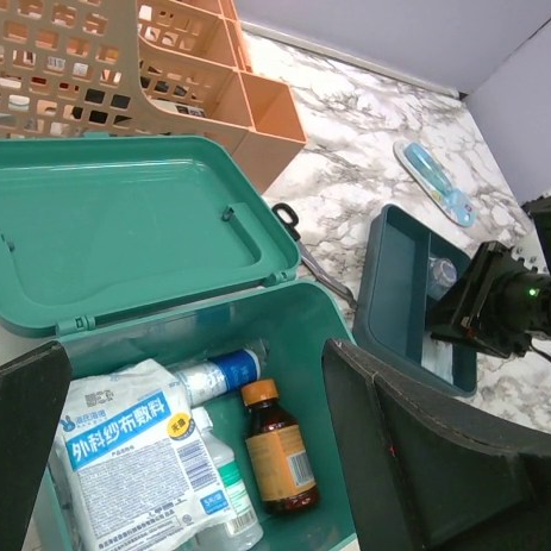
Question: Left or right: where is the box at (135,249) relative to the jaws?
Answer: Left.

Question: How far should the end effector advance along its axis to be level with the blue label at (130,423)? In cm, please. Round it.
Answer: 4 cm.

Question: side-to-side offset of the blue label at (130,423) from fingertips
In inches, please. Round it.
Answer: Left: 2 in.

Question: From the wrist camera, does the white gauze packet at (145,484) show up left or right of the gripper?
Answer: Left.

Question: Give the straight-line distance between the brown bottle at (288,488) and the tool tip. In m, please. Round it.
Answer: 0.24 m.

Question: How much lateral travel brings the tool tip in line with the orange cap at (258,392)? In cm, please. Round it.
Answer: Right: 4 cm.

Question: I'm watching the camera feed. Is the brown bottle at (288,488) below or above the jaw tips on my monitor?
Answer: Below.

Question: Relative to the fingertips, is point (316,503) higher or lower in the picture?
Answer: Lower.

